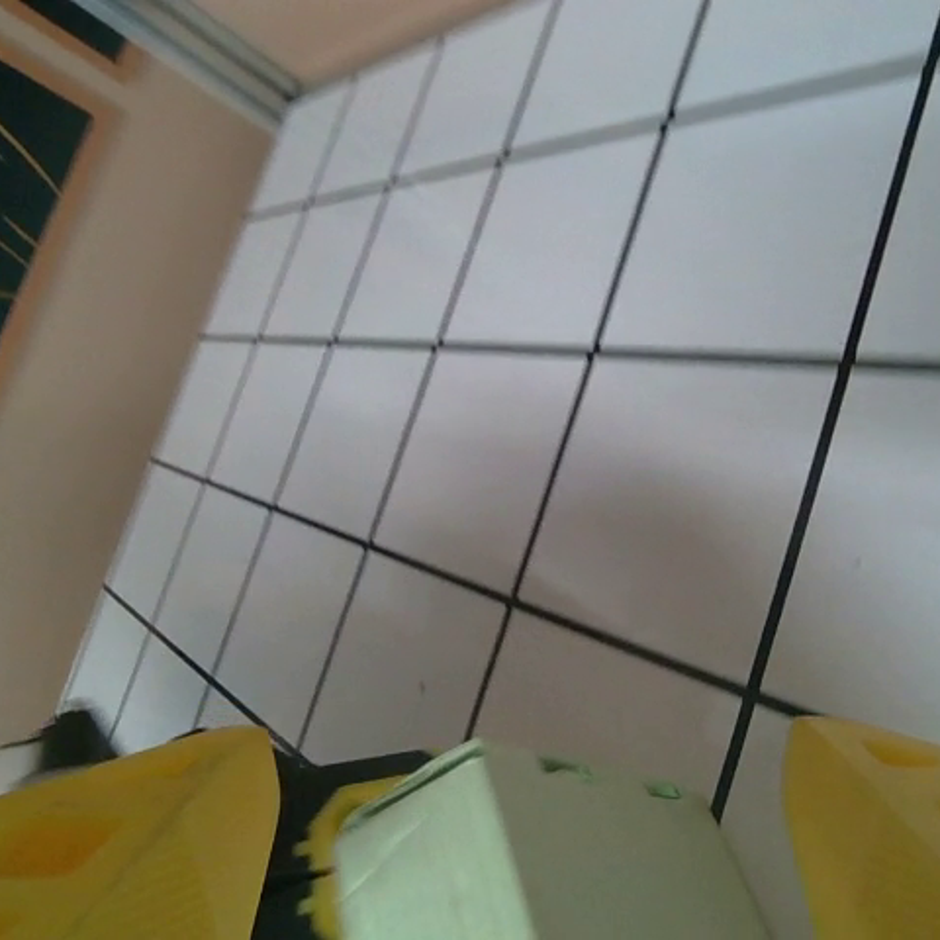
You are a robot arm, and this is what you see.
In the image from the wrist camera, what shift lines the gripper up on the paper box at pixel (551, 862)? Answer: 0.005 m to the right; 0.055 m down
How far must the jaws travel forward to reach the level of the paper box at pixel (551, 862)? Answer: 0.028 m
